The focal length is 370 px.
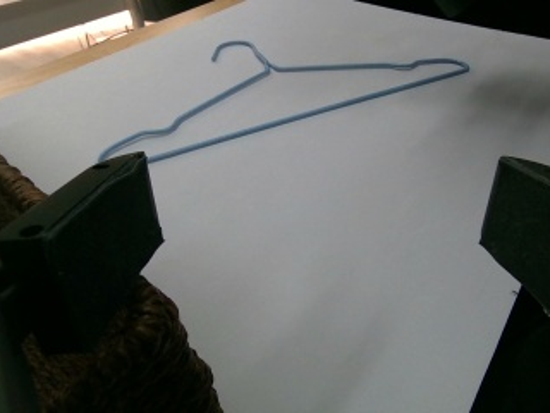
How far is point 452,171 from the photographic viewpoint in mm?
292

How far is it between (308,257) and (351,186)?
0.249 ft

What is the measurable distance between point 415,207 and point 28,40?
1696 millimetres

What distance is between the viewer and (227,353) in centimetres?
19.8

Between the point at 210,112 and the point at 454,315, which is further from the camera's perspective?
the point at 210,112

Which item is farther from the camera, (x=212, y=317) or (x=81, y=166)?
(x=81, y=166)

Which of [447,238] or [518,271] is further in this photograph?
[447,238]

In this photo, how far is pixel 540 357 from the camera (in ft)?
0.612

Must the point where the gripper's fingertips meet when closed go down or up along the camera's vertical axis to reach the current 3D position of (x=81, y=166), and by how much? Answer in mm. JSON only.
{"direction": "up", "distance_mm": 29}

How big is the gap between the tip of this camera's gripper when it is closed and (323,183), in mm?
184

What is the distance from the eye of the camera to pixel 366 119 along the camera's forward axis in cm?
34.9

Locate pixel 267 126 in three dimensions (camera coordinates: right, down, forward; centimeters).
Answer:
(-0.7, -7.4, 34.8)

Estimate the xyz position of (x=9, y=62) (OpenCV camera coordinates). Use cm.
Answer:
(-132.3, -71.8, 194.2)

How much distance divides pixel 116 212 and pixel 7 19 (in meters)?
1.744

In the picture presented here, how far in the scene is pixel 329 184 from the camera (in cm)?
28.8

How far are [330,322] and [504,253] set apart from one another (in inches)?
5.24

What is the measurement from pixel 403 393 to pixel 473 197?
160mm

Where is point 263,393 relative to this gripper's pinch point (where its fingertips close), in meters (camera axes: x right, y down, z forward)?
(-0.017, 0.096, 0.075)

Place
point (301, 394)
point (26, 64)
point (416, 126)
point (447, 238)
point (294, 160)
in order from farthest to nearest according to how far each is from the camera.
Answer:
point (26, 64)
point (416, 126)
point (294, 160)
point (447, 238)
point (301, 394)

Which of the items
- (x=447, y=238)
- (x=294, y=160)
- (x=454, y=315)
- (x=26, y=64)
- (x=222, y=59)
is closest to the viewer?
(x=454, y=315)

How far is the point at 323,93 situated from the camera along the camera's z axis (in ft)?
1.269

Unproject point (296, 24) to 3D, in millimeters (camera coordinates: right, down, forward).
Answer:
(31, -255, 522)

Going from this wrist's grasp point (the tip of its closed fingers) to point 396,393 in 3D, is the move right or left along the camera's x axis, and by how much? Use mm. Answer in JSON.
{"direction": "right", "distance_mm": 47}

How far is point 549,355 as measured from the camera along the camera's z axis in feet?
0.612

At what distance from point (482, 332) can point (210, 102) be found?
311 mm

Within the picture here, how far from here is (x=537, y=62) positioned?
413mm

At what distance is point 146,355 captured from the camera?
7.9cm
